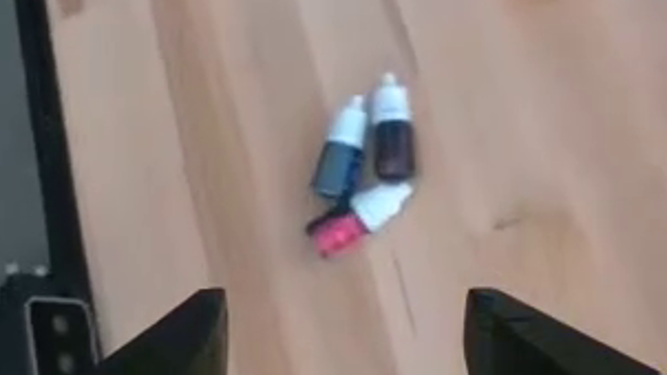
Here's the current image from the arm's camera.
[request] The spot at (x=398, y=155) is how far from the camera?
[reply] 31.5 centimetres.
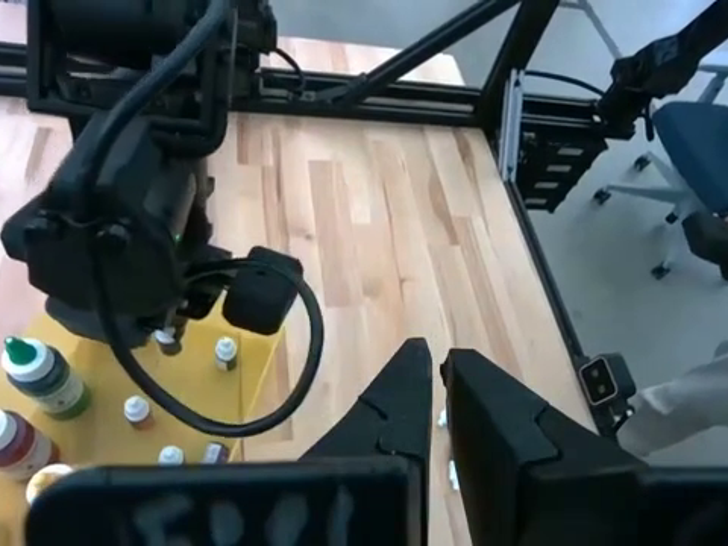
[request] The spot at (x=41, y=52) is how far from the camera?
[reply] 21.8 centimetres.
